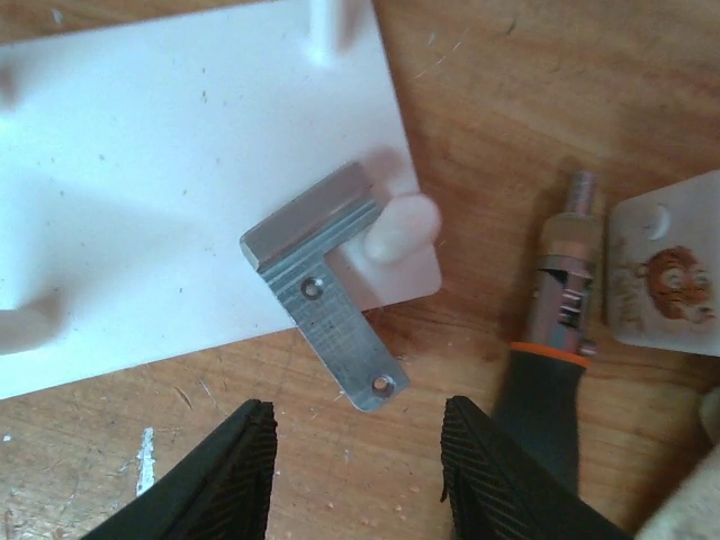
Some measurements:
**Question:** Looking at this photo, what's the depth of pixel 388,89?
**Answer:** roughly 0.162 m

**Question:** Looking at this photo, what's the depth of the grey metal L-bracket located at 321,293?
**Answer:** roughly 0.145 m

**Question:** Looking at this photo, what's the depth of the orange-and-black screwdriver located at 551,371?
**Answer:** roughly 0.149 m

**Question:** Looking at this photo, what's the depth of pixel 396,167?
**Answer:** roughly 0.160 m

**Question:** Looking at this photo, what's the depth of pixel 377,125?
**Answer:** roughly 0.161 m

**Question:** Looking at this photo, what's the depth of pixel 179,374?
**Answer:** roughly 0.162 m

